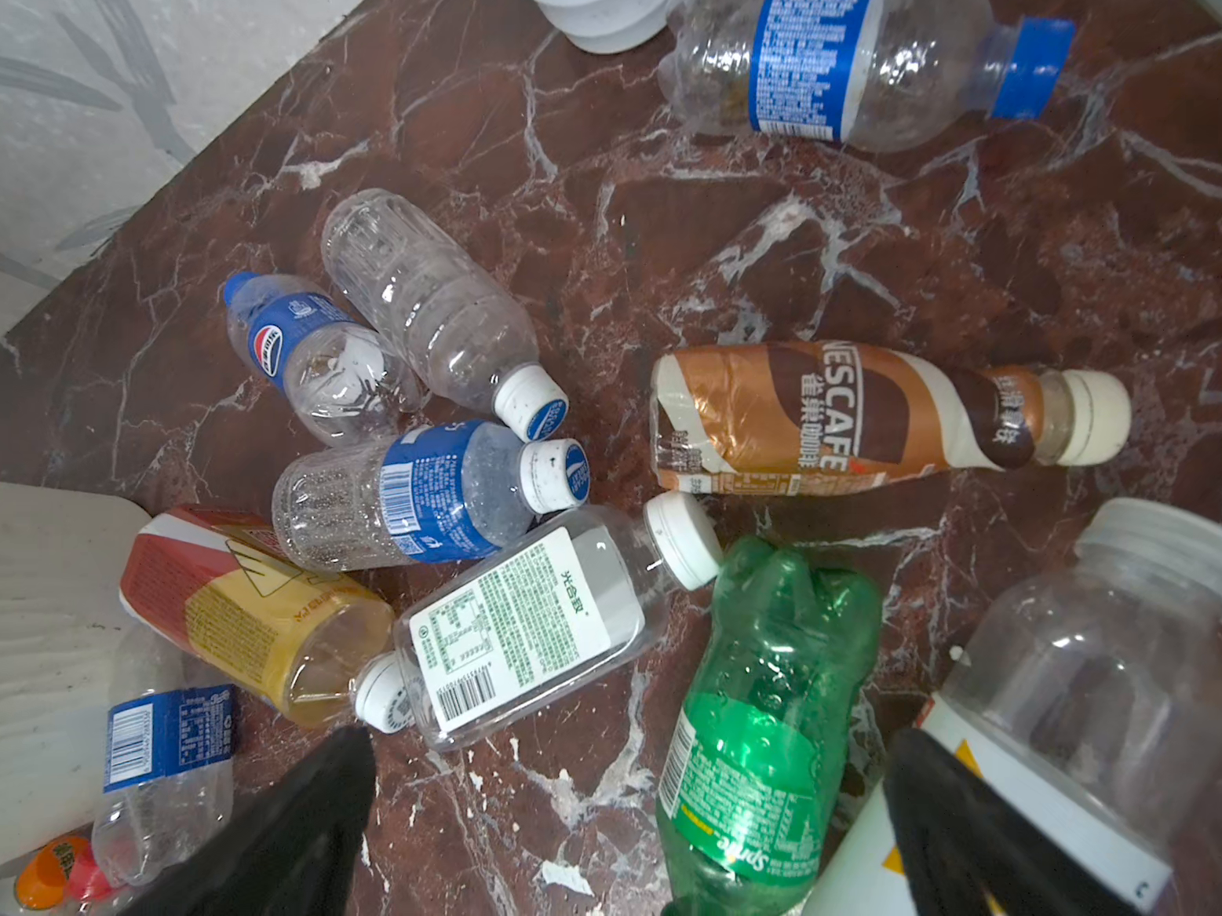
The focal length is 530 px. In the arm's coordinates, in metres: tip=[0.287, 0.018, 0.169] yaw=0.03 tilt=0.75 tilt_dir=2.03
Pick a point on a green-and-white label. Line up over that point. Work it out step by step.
Green-and-white label: at (517, 626)
Where the gripper would land: (723, 652)
Gap right in the picture: about -0.094 m
Gap up in the picture: about 0.005 m
Picture right, in the arm's axes = (cos(yaw), sin(yaw)) = (cos(0.03), sin(0.03)) = (1.000, 0.030)
Picture up, in the arm's axes = (-sin(yaw), cos(yaw)) = (-0.030, 1.000)
Move = gap right * picture right + gap up * picture up = -0.094 * (1.000, 0.030) + 0.005 * (-0.030, 1.000) = (-0.094, 0.002) m
Target = tip + move = (0.287, 0.018) + (-0.094, 0.002) = (0.193, 0.020) m
Length of the move = sqrt((-0.094)^2 + 0.002^2) = 0.094 m
Lined up before the move (within 0.02 m)? 0.094 >= 0.02, so no
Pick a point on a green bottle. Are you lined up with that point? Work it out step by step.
Green bottle: at (753, 770)
Where the gripper would land: (723, 652)
Gap right in the picture: about 0.010 m
Gap up in the picture: about -0.034 m
Picture right, in the arm's axes = (cos(yaw), sin(yaw)) = (cos(0.03), sin(0.03)) = (1.000, 0.030)
Picture up, in the arm's axes = (-sin(yaw), cos(yaw)) = (-0.030, 1.000)
Move = gap right * picture right + gap up * picture up = 0.010 * (1.000, 0.030) + (-0.034) * (-0.030, 1.000) = (0.011, -0.034) m
Target = tip + move = (0.287, 0.018) + (0.011, -0.034) = (0.298, -0.016) m
Length of the move = sqrt(0.011^2 + (-0.034)^2) = 0.036 m
Lined up (within 0.02 m)? 0.036 >= 0.02, so no
